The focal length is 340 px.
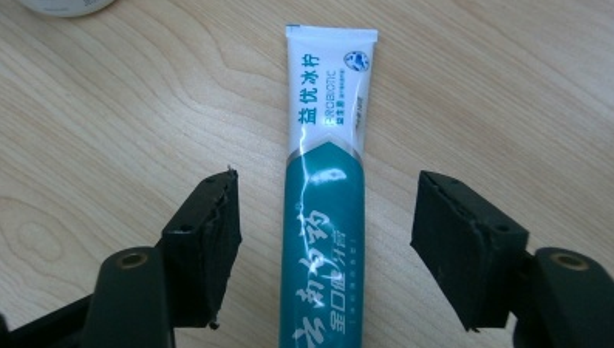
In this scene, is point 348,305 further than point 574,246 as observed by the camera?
No

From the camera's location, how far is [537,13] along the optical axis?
0.603 feet

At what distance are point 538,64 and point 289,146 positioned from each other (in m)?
0.140

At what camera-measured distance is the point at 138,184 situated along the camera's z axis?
0.157m

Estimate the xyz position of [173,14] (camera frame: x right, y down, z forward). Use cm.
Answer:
(-7.2, -8.6, 18.0)

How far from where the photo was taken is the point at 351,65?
158 mm

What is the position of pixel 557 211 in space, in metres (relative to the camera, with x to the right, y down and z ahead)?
(0.117, 0.017, 0.159)

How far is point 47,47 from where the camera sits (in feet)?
0.568

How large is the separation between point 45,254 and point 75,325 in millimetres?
113

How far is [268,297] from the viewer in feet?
0.484

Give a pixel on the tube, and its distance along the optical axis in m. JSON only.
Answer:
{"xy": [324, 220], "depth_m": 0.134}

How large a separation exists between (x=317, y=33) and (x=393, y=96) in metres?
0.049

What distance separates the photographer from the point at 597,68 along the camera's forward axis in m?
0.177

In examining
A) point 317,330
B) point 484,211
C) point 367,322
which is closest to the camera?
point 484,211

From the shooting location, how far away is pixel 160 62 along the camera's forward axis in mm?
173

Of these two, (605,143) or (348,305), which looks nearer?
(348,305)

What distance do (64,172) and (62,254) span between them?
0.039 m

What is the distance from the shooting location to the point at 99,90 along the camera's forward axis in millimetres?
168
